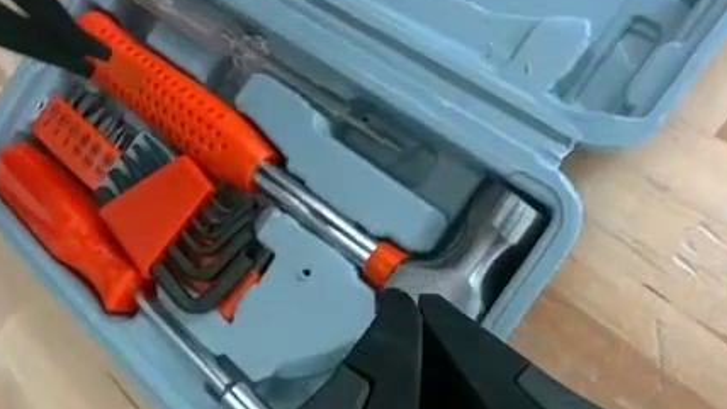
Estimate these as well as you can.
(1) Assess if pixel (680, 357) is at a larger distance from the camera than pixel (77, 235).
Solution: no
(2) Assess if pixel (491, 343) is at a larger distance from the camera than pixel (680, 314).
Solution: no
(3) Assess if pixel (342, 289) is at a larger distance from the camera than pixel (2, 263).
Solution: no
(4) What's the distance between pixel (491, 343) and pixel (680, 357)?
Solution: ~9 centimetres
(5) Camera-to-pixel (112, 245) range?
Solution: ~18 centimetres
